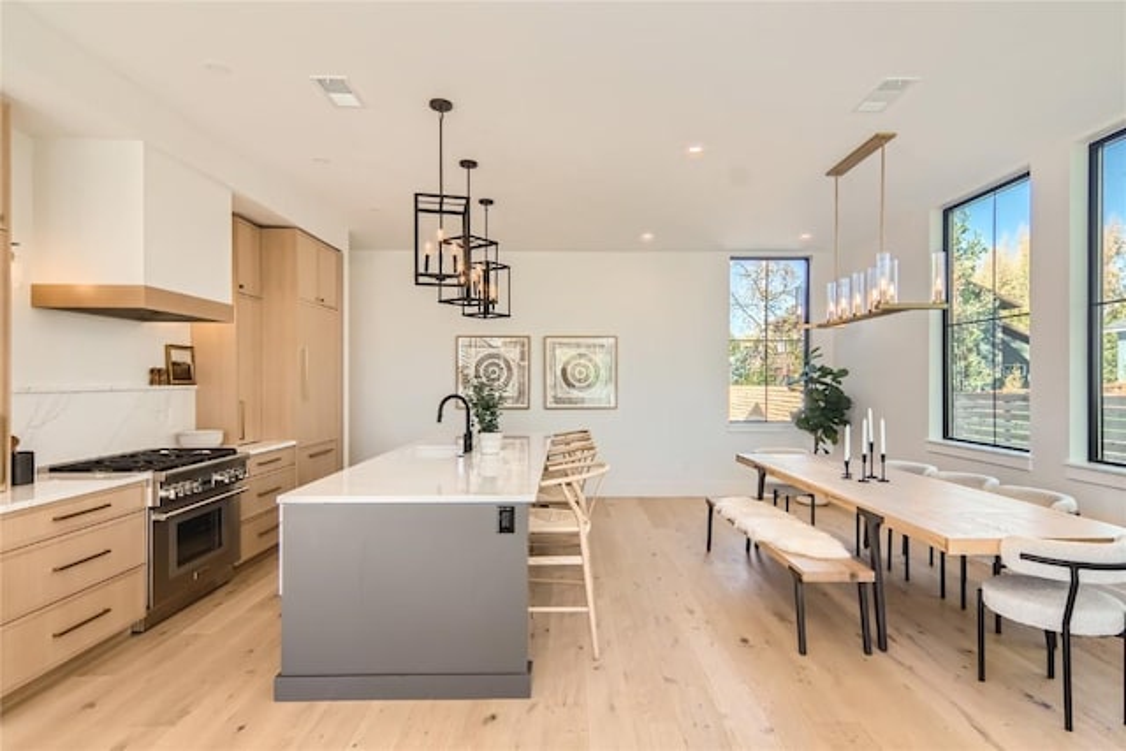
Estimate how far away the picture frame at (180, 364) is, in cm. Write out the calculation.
Edges: (179, 344), (179, 384)
Real span ≈ 28.9 cm
Span in the image = 384 − 344 = 40 px
Focal length ≈ 600 px
Distance from the camera = focal length × real span ÷ span in the image = 600 × 28.9 ÷ 40 = 433.5 cm
